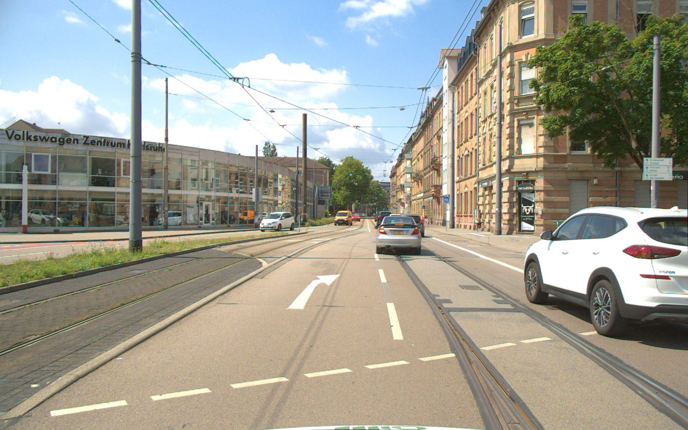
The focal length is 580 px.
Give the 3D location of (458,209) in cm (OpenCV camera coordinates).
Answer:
(1103, -18, 5844)

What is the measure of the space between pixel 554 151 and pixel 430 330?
30.5 metres

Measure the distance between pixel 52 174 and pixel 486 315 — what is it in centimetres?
4348

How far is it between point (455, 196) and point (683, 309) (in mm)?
54565

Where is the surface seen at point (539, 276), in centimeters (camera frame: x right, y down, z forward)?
(331, 107, 1008)

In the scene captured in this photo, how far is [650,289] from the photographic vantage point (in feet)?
22.0

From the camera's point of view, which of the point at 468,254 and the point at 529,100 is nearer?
the point at 468,254

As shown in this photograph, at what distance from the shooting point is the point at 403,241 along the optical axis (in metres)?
20.9

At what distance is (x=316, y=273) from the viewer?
14740 mm

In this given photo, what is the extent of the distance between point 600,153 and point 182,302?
25922 millimetres

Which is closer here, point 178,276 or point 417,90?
point 178,276

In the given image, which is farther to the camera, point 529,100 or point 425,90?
point 529,100

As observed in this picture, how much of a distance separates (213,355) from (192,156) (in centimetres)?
4951

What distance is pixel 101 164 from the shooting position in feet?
173

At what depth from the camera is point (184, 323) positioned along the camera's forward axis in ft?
26.3

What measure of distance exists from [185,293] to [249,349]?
471 cm

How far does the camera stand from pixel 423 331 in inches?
308

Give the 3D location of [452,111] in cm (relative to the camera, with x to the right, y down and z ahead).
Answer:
(1013, -941, 5733)

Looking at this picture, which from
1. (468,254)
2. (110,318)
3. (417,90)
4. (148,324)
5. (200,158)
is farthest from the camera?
(200,158)

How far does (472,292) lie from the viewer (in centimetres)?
1163

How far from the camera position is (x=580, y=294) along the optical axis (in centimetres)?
846

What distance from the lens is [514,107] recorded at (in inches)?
1463

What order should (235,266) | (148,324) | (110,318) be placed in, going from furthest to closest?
(235,266) → (110,318) → (148,324)
